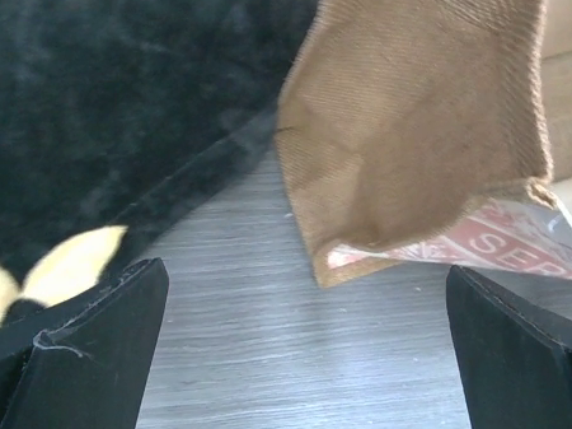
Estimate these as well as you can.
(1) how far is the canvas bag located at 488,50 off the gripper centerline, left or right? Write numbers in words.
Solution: right by seven centimetres
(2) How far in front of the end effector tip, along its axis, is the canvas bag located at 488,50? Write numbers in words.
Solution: nine centimetres
